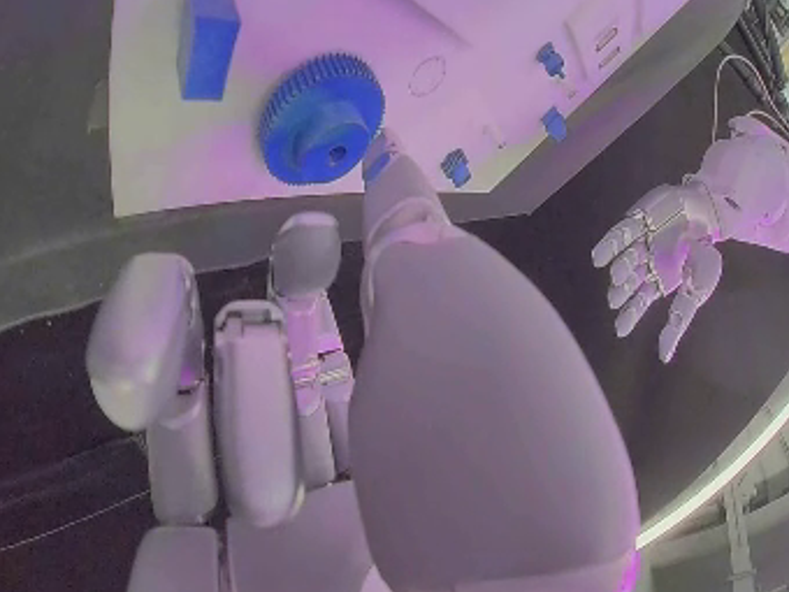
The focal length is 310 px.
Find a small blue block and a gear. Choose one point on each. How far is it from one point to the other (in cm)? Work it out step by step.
Small blue block: pixel (207, 35), depth ≈ 6.1 cm
Gear: pixel (323, 119), depth ≈ 11.9 cm
Offset in the image plane ≈ 2.0 cm
Depth offset = 11.9 − 6.1 = 5.8 cm
Total distance = √(offset in the image plane² + depth offset²) = √(2.0² + 5.8²) = 6.1 cm
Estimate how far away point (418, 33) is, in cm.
12.8
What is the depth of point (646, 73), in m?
0.307
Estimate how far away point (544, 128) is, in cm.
30.9
